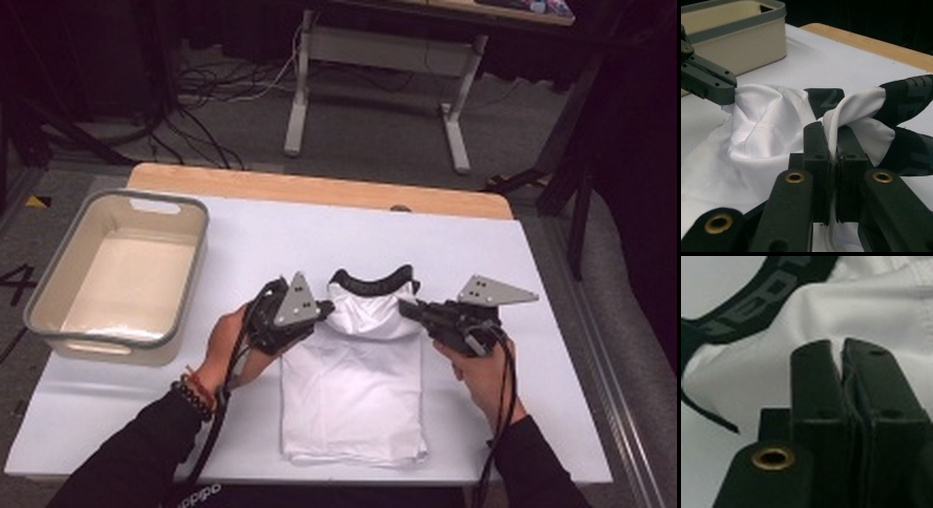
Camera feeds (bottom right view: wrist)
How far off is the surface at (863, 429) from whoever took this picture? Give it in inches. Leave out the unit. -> 3.3
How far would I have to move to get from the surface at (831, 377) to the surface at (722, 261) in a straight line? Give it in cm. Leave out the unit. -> 24.3
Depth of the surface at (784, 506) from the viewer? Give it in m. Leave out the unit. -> 0.064
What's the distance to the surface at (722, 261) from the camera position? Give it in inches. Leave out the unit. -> 12.5
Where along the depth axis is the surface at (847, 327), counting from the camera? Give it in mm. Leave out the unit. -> 114
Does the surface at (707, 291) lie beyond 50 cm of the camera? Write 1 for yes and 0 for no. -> 0
